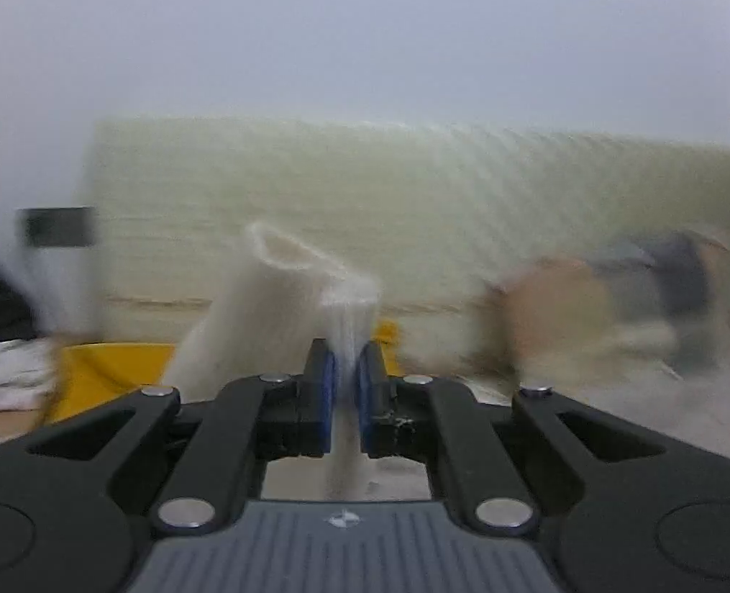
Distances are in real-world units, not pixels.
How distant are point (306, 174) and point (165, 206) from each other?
283mm

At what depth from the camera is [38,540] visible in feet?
0.17

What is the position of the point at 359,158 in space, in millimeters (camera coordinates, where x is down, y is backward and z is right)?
(-269, -1026, -11)

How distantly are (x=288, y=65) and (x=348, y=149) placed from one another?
0.21m

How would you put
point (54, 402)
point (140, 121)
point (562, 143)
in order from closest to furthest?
point (54, 402), point (140, 121), point (562, 143)

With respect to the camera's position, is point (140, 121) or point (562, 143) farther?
point (562, 143)

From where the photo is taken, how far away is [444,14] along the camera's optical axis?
1.01 meters

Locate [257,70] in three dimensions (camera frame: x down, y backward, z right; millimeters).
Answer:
(-441, -977, -213)

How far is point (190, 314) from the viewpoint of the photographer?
1030 mm

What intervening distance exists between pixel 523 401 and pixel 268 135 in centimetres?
96.7

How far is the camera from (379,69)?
1.02m

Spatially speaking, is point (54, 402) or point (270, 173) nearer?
point (54, 402)

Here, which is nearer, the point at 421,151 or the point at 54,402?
the point at 54,402

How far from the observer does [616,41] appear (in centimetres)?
109.7

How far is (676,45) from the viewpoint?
1127 mm

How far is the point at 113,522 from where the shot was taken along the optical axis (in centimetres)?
5.8

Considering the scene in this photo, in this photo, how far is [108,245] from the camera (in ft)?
3.19

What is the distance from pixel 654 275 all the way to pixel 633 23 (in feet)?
2.06

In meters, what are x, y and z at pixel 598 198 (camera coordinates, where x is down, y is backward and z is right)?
(-0.208, -1.123, 0.531)

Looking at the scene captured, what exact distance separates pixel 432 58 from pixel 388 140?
0.21 meters

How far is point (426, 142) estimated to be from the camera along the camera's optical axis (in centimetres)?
104.5

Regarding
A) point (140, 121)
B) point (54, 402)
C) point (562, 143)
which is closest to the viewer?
point (54, 402)

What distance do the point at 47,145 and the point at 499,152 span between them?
949 mm
